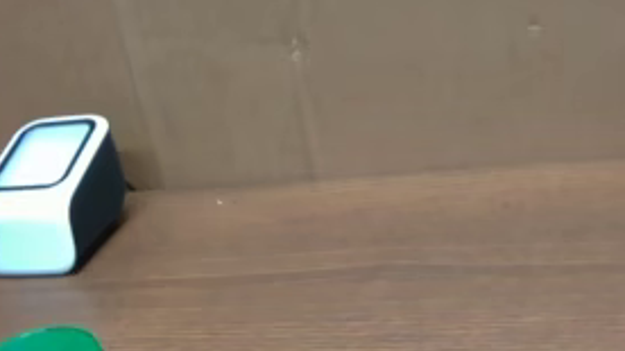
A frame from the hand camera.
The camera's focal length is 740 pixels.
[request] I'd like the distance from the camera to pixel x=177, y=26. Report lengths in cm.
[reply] Estimated at 63.5 centimetres.
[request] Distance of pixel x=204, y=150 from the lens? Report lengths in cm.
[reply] That's 67.7 centimetres.
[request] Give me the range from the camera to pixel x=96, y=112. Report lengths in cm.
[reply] 68.7 centimetres or so.
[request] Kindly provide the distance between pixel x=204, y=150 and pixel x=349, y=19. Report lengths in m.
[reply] ~0.182 metres
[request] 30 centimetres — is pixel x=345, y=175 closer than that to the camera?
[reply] nope
